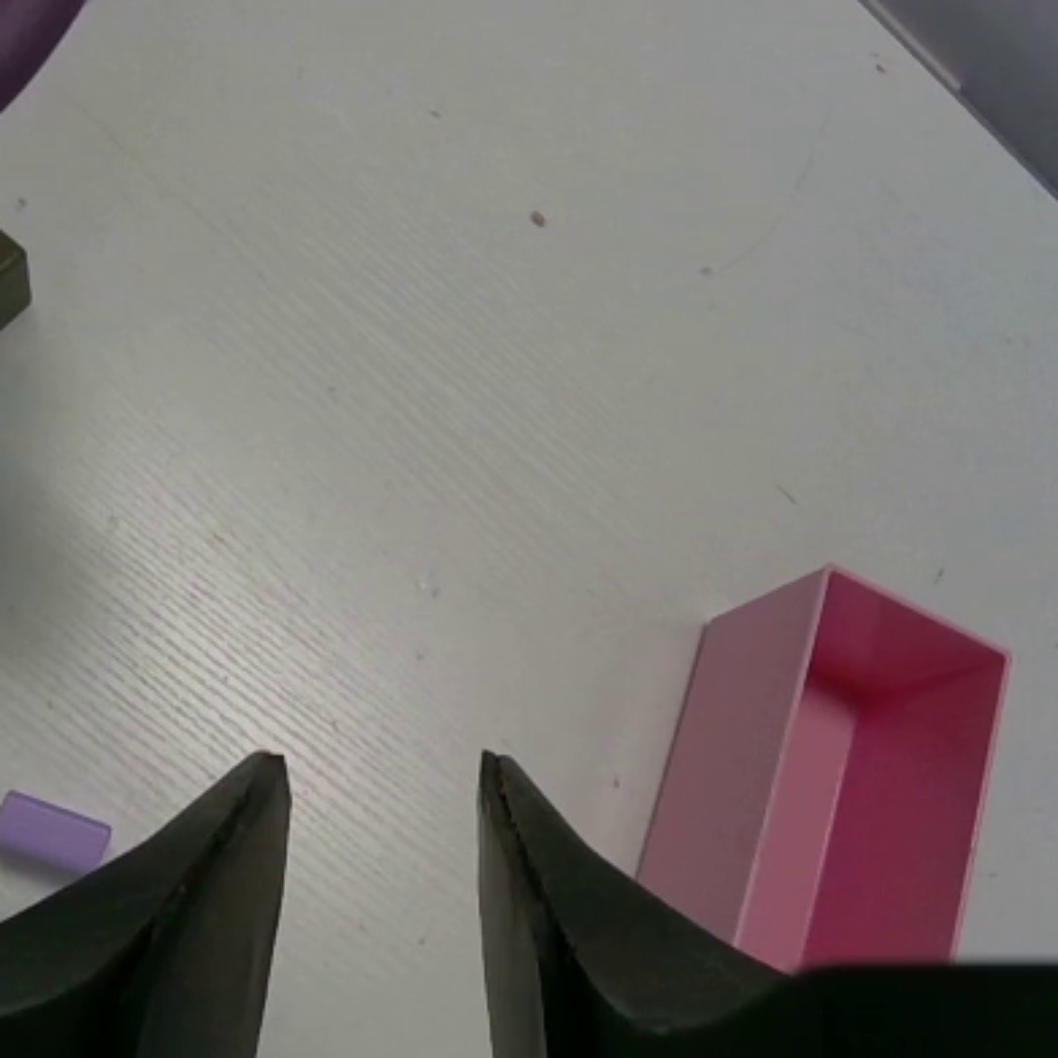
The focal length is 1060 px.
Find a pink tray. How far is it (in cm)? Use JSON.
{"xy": [813, 834], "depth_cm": 38.6}
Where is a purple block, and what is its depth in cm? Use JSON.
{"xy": [31, 829], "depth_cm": 28.4}
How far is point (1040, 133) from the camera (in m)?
0.507
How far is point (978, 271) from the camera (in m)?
0.472
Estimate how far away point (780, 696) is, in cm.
32.2
